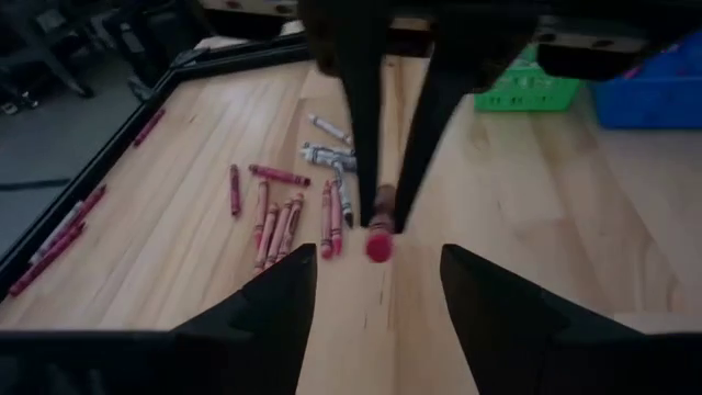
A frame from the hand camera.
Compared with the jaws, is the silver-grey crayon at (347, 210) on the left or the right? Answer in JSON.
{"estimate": "left"}
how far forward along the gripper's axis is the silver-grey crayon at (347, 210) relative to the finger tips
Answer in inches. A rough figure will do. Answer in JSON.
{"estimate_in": 8}
